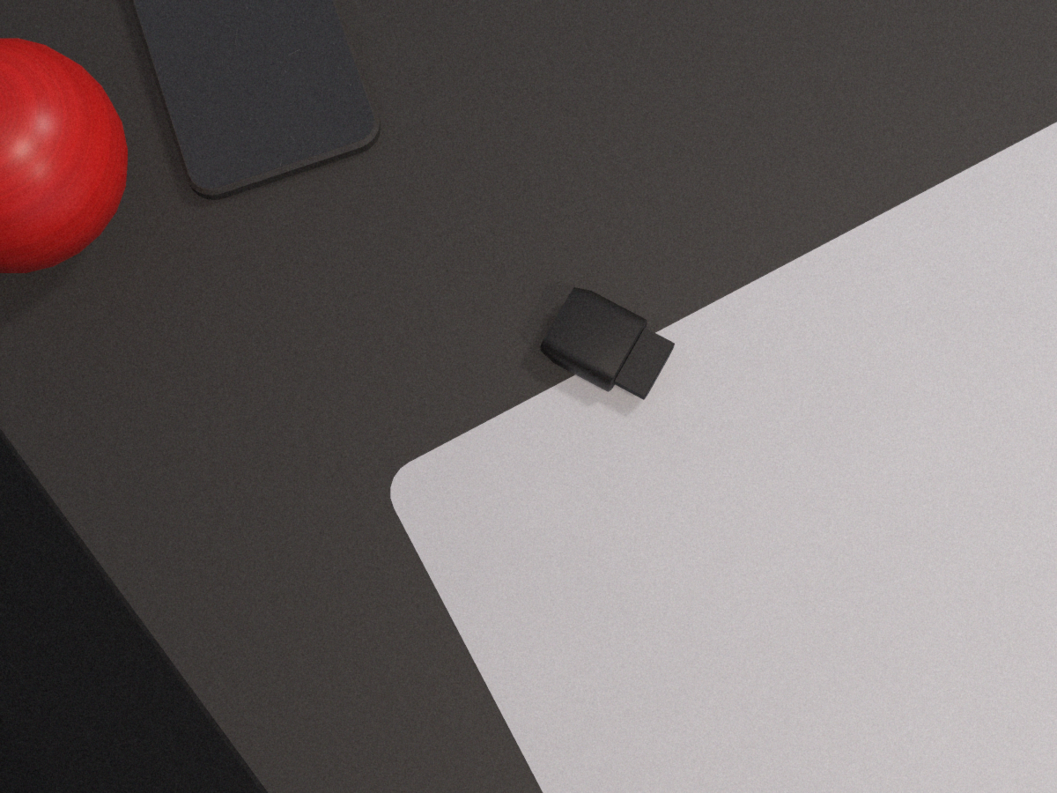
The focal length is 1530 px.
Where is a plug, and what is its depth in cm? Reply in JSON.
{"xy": [606, 344], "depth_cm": 55.7}
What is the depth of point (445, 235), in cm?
58.3
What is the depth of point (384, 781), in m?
0.53
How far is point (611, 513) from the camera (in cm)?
55.5
